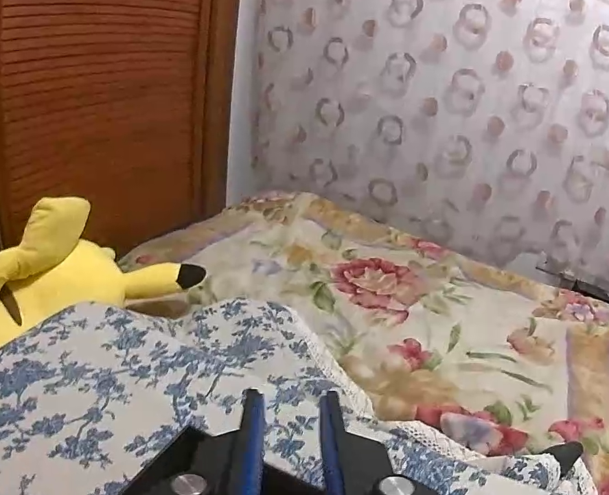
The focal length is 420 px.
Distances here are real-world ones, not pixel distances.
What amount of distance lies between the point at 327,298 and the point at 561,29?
1.65m

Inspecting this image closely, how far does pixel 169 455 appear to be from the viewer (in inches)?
8.84

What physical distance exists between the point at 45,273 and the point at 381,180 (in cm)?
174.3

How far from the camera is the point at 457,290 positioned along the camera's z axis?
3.758 feet

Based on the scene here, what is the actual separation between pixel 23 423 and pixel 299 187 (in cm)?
209.7

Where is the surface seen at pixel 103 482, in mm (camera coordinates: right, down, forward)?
(-146, 166, 245)

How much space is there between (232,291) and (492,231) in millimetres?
1465

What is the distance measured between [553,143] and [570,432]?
1457 mm

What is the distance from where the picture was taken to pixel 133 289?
0.71 metres

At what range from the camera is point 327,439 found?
9.6 centimetres

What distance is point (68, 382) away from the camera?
13.04 inches

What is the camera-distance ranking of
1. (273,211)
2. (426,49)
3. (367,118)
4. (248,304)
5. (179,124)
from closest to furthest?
(248,304) < (179,124) < (273,211) < (426,49) < (367,118)

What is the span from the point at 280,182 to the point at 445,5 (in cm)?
130.4

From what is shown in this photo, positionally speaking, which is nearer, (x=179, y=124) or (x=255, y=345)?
(x=255, y=345)

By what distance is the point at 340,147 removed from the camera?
2.13 metres

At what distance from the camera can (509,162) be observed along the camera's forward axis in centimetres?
179.6

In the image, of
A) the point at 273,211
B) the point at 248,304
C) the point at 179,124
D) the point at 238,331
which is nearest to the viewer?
the point at 238,331

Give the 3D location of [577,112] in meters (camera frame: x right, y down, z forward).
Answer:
(1.228, -0.653, 1.566)

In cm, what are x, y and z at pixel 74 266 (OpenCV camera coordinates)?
(-39.1, 2.4, 64.6)

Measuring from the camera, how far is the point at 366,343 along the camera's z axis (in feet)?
2.86

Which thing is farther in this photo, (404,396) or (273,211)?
(273,211)

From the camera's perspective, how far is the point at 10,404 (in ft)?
0.96

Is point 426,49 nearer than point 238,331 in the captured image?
No
